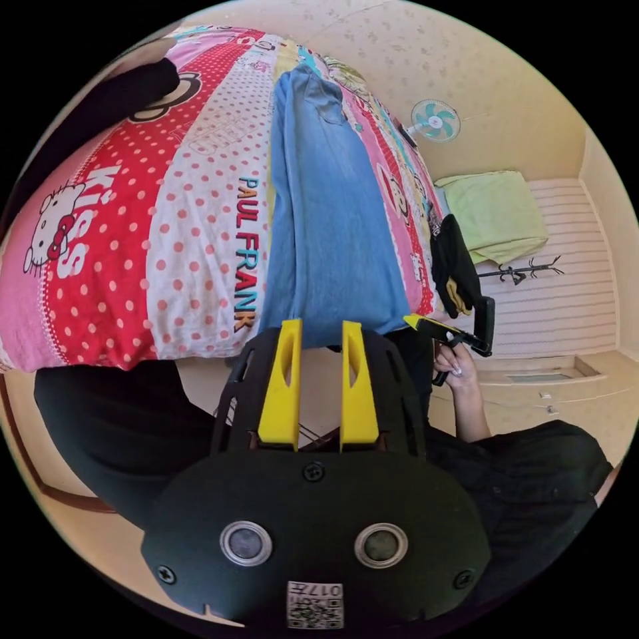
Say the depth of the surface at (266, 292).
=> Around 0.17 m
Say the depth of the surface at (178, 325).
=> Around 0.13 m
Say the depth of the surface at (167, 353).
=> Around 0.14 m
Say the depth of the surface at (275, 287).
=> Around 0.18 m
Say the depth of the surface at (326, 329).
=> Around 0.23 m
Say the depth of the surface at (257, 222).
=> Around 0.16 m
